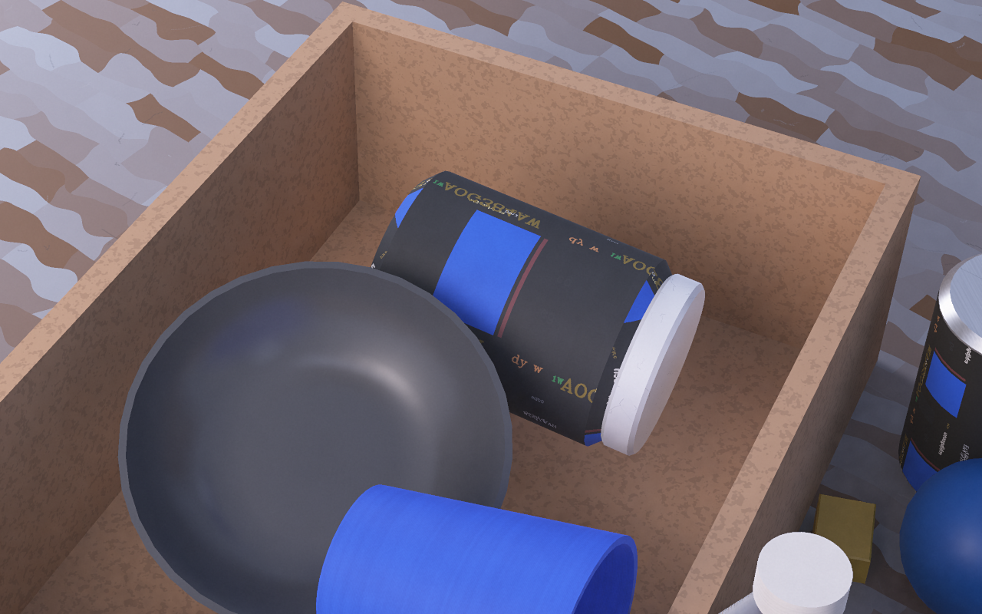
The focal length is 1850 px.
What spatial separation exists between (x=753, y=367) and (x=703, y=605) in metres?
0.27

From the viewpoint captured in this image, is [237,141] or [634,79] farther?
[634,79]

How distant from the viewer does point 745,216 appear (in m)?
0.89

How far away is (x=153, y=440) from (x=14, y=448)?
0.06 metres

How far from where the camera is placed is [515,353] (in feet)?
2.49

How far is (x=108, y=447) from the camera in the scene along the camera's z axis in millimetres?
825

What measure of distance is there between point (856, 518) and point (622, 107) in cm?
22.0

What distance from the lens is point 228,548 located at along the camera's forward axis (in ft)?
2.40

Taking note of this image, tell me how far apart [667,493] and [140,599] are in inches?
9.59

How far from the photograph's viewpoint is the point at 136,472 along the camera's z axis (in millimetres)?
720

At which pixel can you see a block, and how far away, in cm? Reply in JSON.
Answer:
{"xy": [848, 529], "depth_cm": 82.3}

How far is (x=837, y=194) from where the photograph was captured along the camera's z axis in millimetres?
852

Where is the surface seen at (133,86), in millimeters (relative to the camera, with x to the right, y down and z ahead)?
(-208, -128, 1072)

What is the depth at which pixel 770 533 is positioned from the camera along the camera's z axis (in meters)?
0.75

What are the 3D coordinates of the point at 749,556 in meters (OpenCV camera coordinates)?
(0.100, 0.097, 0.716)

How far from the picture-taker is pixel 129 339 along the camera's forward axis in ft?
2.66

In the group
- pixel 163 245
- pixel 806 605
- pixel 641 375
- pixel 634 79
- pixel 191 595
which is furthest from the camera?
pixel 634 79

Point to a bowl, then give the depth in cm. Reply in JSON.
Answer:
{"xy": [301, 426], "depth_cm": 75.7}

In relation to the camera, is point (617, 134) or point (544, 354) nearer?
point (544, 354)
